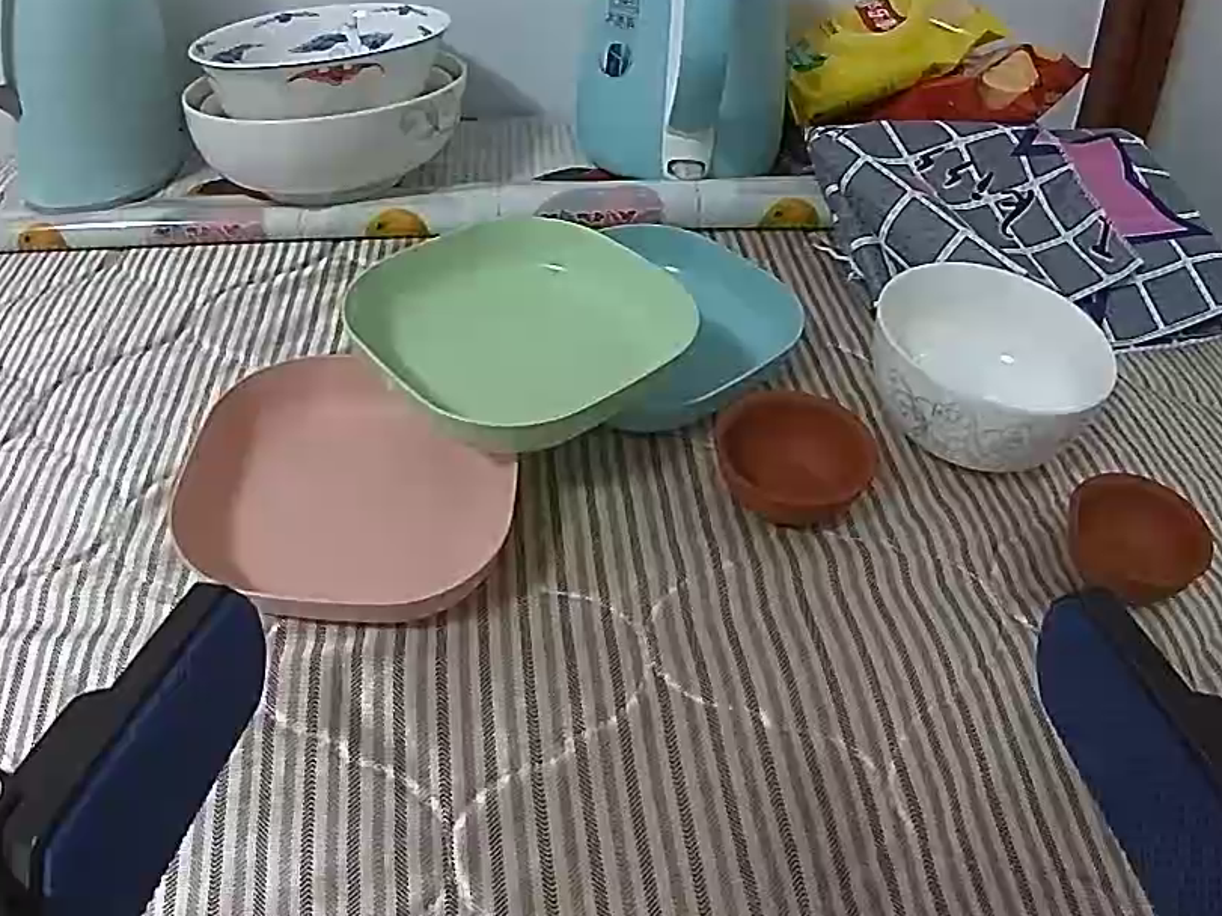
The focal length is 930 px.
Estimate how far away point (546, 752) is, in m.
0.297
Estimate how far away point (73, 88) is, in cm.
51.2
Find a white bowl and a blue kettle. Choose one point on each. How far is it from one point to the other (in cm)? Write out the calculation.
White bowl: pixel (1008, 365), depth ≈ 45.8 cm
Blue kettle: pixel (681, 80), depth ≈ 52.8 cm
Difference across the image ≈ 23.5 cm
Depth difference = 52.8 - 45.8 = 7.0 cm
Total distance = √(difference across the image² + depth difference²) = √(23.5² + 7.0²) = 24.5 cm
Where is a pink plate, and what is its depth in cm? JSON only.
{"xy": [321, 494], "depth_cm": 38.0}
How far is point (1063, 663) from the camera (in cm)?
10.0
